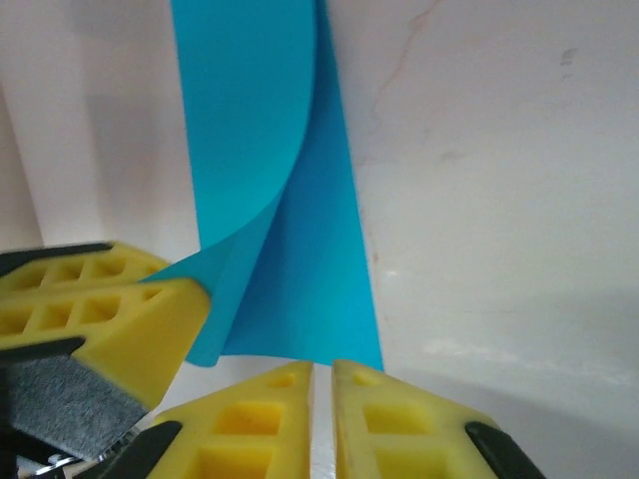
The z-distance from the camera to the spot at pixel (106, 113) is 30.7 cm.
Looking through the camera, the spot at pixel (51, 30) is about 36.6 cm away.
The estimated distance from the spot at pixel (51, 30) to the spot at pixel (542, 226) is 45.0 cm.
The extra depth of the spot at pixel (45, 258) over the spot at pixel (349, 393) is 6.0 cm.
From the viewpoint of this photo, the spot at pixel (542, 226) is 10.1 cm away.
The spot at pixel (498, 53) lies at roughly 10.0 cm from the camera.
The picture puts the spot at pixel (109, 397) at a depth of 11.4 cm.
